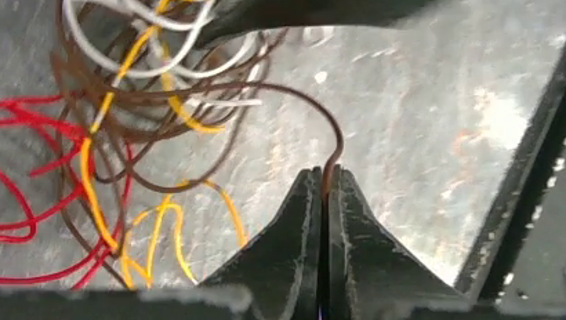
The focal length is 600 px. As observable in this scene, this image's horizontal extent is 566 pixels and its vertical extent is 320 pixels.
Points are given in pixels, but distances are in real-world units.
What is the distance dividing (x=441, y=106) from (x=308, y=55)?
8.0 centimetres

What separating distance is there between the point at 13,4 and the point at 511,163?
0.25m

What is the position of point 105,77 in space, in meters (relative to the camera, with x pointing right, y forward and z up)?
(-0.063, 0.218, 0.030)

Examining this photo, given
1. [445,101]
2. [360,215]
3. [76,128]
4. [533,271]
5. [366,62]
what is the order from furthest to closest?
[533,271], [445,101], [366,62], [76,128], [360,215]

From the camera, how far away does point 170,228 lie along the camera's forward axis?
234 mm

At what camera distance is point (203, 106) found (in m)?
0.24

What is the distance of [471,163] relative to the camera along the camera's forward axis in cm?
30.7

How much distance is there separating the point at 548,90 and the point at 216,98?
8.09 inches

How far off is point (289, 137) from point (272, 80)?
2.5cm

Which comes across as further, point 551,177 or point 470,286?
point 551,177

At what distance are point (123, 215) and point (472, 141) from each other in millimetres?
179

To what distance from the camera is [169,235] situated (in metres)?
0.23

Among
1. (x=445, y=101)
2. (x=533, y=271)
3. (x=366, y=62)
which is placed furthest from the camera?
(x=533, y=271)

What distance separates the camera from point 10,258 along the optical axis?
210 mm

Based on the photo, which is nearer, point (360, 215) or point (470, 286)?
point (360, 215)

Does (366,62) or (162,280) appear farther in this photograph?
(366,62)

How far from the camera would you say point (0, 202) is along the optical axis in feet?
0.68

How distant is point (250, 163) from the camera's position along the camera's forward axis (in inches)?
9.77

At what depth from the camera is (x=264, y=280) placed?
0.08 metres

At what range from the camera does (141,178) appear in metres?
0.23

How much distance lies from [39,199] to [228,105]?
0.244ft

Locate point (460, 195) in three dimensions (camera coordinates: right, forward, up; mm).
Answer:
(92, 304, -18)

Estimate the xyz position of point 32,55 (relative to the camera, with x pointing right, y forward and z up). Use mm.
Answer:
(-85, 208, 36)
